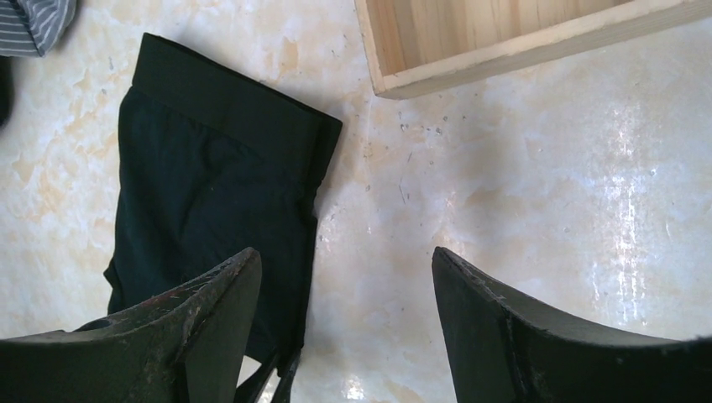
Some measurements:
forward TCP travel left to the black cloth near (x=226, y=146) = 4.3 in
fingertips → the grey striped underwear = 13.6 in
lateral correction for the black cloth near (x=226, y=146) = left
